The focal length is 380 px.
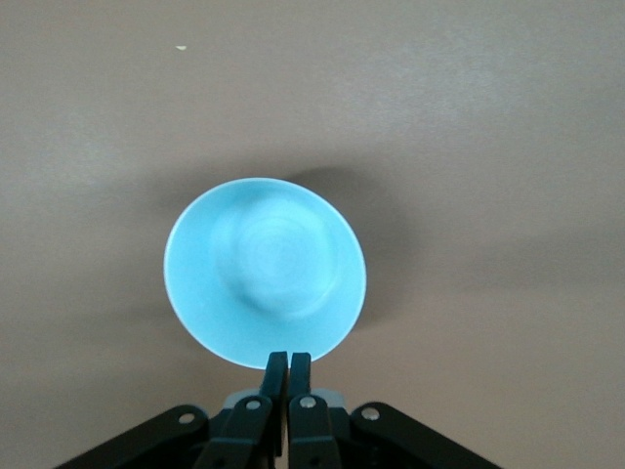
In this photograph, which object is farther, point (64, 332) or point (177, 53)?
point (64, 332)

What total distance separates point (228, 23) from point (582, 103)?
0.711 feet

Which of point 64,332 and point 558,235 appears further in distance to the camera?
point 64,332

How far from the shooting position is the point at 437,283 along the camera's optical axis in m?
0.26

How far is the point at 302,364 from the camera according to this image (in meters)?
0.15

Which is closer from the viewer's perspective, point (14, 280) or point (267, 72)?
point (267, 72)

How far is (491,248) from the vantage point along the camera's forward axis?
24.7 cm

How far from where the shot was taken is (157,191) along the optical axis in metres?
0.26

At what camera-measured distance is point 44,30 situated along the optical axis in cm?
23.8

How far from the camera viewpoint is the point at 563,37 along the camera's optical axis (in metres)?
0.21

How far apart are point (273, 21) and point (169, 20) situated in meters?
0.07

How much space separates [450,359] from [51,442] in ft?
1.11

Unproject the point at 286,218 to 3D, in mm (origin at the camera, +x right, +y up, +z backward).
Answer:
(-19, 12, -248)

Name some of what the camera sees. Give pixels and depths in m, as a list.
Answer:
- light blue bowl [264, 272]: 0.260 m

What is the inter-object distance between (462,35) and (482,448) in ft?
0.95

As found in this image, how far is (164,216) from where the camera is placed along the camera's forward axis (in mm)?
262

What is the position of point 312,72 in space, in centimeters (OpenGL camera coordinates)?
(-0.2, 10.0, -23.1)

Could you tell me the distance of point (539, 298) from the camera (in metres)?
0.25
